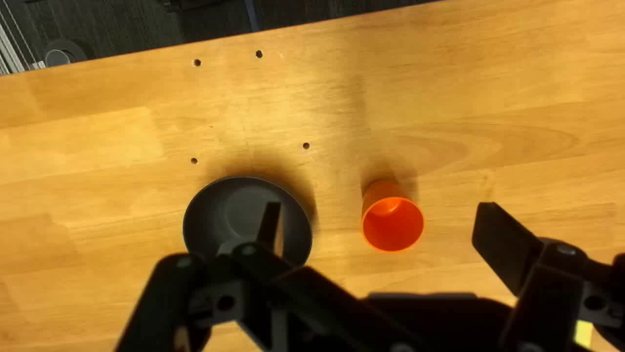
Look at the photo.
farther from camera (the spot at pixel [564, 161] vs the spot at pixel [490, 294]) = spot at pixel [490, 294]
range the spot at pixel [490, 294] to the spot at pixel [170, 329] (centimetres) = 60.6
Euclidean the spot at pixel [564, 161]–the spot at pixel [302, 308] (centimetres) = 53.7
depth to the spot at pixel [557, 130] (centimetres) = 47.7
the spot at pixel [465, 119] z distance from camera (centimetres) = 47.6
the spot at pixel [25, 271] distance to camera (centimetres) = 59.7
